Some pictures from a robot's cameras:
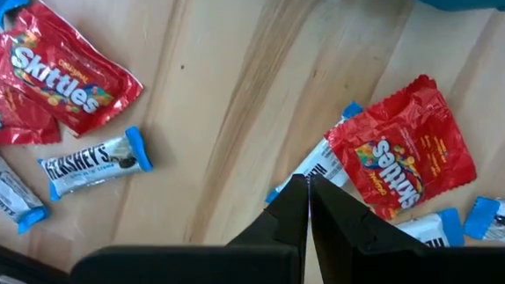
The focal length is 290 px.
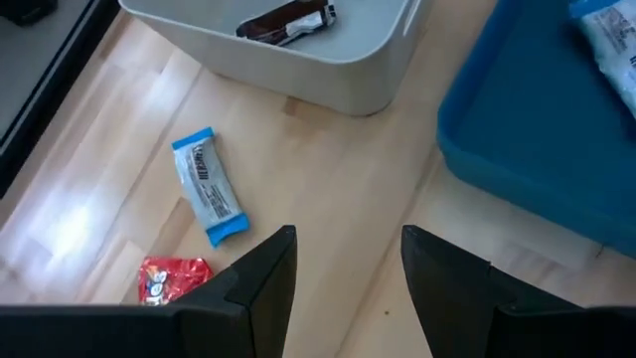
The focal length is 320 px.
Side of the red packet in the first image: right.
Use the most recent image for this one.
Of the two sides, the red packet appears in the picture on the left.
